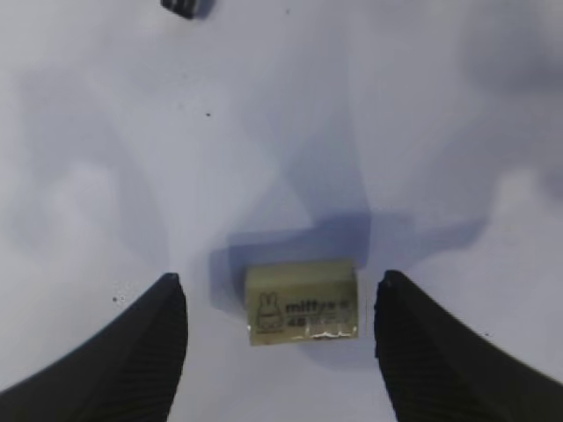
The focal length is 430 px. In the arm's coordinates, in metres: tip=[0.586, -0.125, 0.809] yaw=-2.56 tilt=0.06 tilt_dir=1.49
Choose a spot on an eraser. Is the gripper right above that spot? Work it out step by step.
Eraser: at (302, 314)
Spot straight below the gripper: (279, 284)
Gap right in the image ≈ 0.007 m
Gap up in the image ≈ -0.008 m
Image right, in the arm's axes = (cos(yaw), sin(yaw)) = (cos(-2.56), sin(-2.56)) = (-0.836, -0.549)
Image up, in the arm's axes = (-sin(yaw), cos(yaw)) = (0.549, -0.836)
Move = gap right · image right + gap up · image up = 0.007 · (-0.836, -0.549) + (-0.008) · (0.549, -0.836) = (-0.010, 0.003) m
Goal = tip + move = (0.586, -0.125) + (-0.010, 0.003) = (0.576, -0.122) m
Length of the move = √((-0.010)² + 0.003²) = 0.010 m
Lined up (within 0.02 m)? 0.010 < 0.02, so yes
